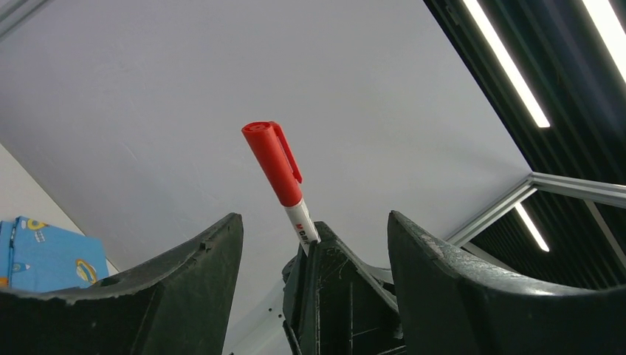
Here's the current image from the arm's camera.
Tell me how far it is between the point at x=452, y=118 and the point at x=178, y=46. Measure in cm. Digits only.
Answer:
67.6
Give me the range from the camera to the point at x=359, y=294. Measure in cm. Digits only.
Answer:
17.7
The point at x=480, y=261: less than 20 cm from camera?
Answer:
yes
Distance from camera to the point at x=587, y=73: does it exceed 460 cm?
Answer:
no
Compute the depth of the point at x=452, y=118 in camera coordinates. Measure in cm. Digits only.
Answer:
79.2
Please verify whether the lens is less than 100 cm from the point at x=34, y=273.
Answer:
yes
Find the depth of the point at x=178, y=46. Measure in cm. Digits only.
Answer:
72.5
Estimate depth: the point at x=170, y=34. Measure in cm. Digits only.
Answer:
72.0
